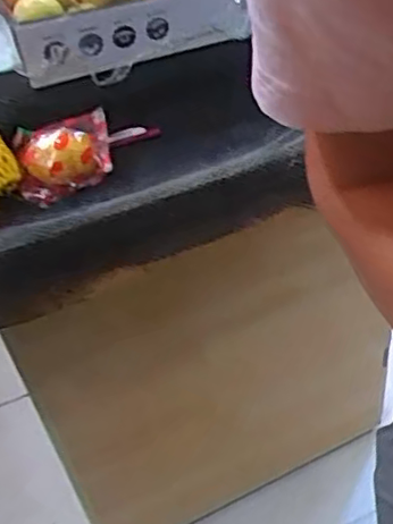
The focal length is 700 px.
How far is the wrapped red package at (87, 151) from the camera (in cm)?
77.6
